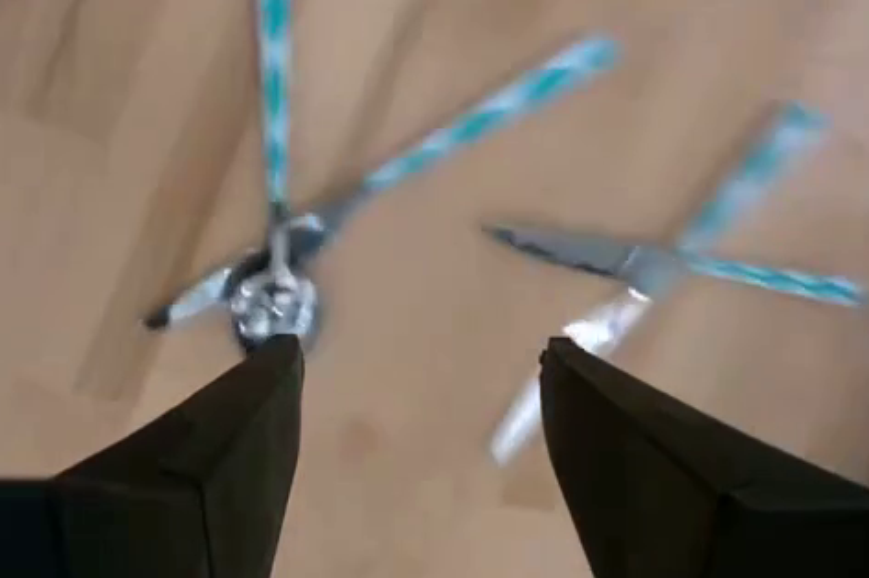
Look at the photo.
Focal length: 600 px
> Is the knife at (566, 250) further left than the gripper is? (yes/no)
No.
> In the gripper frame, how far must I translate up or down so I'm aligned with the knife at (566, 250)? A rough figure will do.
Down 4 centimetres.
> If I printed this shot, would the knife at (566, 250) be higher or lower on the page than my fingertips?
Higher.
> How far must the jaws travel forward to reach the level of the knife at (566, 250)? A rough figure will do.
17 centimetres.
